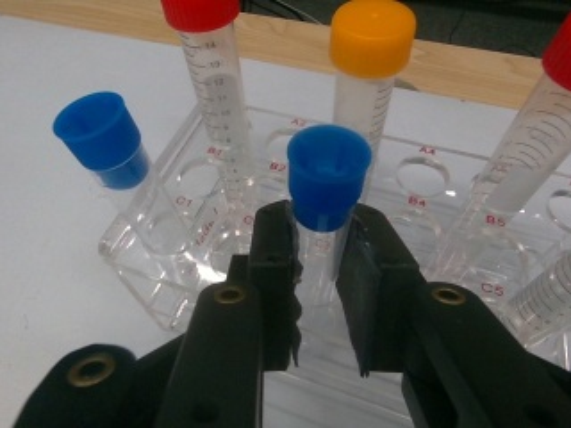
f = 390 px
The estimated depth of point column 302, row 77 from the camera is 27.9 cm.
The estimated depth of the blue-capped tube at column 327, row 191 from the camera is 6.5 cm.
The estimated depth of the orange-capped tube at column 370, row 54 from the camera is 9.4 cm.
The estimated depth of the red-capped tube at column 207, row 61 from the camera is 11.4 cm.
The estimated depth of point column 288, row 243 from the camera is 8.0 cm.
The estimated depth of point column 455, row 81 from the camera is 30.2 cm.
